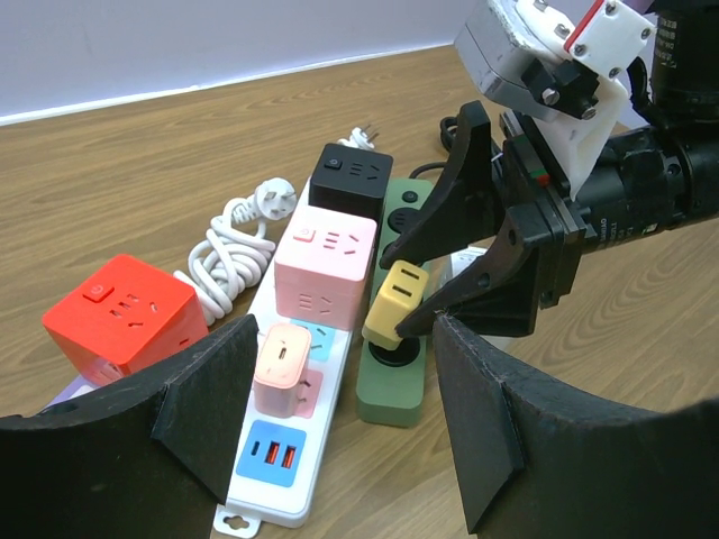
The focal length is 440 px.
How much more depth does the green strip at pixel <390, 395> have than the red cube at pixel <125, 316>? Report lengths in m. About 0.057 m
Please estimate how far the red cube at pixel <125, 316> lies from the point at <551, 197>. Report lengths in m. About 0.222 m
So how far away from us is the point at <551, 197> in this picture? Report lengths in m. About 0.188 m
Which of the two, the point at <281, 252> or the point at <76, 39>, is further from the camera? The point at <76, 39>
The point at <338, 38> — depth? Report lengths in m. About 0.659 m
